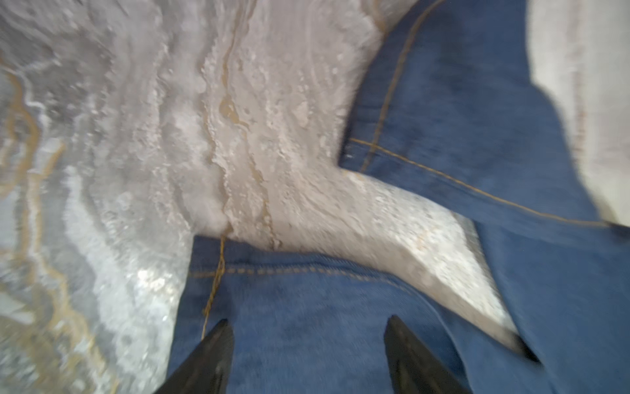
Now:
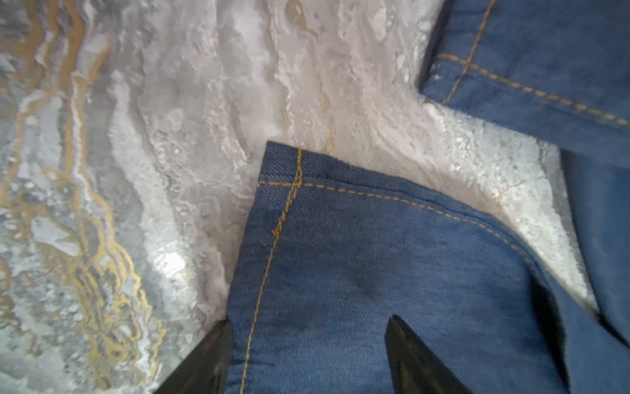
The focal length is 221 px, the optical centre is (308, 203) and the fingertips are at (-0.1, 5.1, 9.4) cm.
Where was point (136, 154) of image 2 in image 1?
[88, 232]
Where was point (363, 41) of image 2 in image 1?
[289, 127]
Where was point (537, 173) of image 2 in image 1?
[448, 219]
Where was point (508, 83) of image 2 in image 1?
[406, 160]
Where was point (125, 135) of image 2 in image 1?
[78, 217]
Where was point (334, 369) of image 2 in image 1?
out of view
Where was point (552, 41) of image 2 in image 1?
[433, 132]
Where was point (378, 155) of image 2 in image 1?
[308, 216]
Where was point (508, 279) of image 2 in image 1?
[425, 316]
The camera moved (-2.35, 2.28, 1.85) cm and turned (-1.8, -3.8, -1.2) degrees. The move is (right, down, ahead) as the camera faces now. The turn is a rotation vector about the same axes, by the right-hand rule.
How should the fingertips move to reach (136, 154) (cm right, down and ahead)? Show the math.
In image 1: (88, 232)
Lens distortion: small
With the camera's turn undone = (88, 232) rotated by (1.8, 3.8, 1.2) degrees = (116, 219)
Parallax in y = 219 - 154 = 65 px
Pixels from centre = 219 - 203 = 16 px
Depth = (focal length · move down - pixels from centre · move ahead) / parallax = (221 · 2.28 - 16 · 1.85) / 65 = (503.88 - 29.6) / 65 = 474.28 / 65 = 7.3 cm
Right of the camera = (x - centre x) · depth / focal length = (136 - 308) · 7.3 / 221 = -5.7 cm
Down from the camera = (y - centre y) · depth / focal length = (154 - 203) · 7.3 / 221 = -1.6 cm
Offset = (right, down, depth) - fingertips = (-5.7, -1.6, 7.3) - (-0.1, 5.1, 9.4) = (-5.6, -6.7, -2.1) cm
Between the fingers? no
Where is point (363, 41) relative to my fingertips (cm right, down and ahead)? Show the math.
In image 1: (289, 127)
Lens distortion: small
With the camera's turn undone = (289, 127) rotated by (1.8, 3.8, 1.2) degrees = (305, 119)
Parallax in y = 119 - 41 = 78 px
Pixels from centre = 119 - 203 = -84 px
Depth = (focal length · move down - pixels from centre · move ahead) / parallax = (221 · 2.28 - (-84) · 1.85) / 78 = (503.88 - (-155.4)) / 78 = 659.28 / 78 = 8.5 cm
Right of the camera ≈ 2.1 cm
Down from the camera ≈ -5.8 cm
Offset = (right, down, depth) - fingertips = (2.1, -5.8, 8.5) - (-0.1, 5.1, 9.4) = (2.2, -10.9, -0.9) cm
Between the fingers? no
